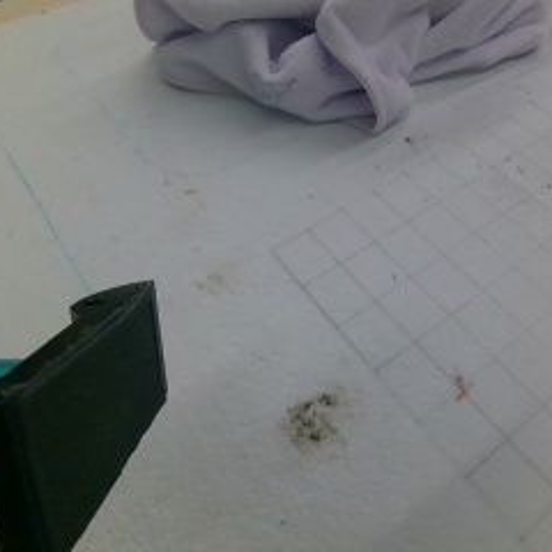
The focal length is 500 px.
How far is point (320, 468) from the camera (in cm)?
16.6
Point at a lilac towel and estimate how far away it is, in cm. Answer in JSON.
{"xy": [325, 58], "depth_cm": 24.4}
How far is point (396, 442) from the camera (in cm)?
17.2
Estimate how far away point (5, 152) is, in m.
0.252
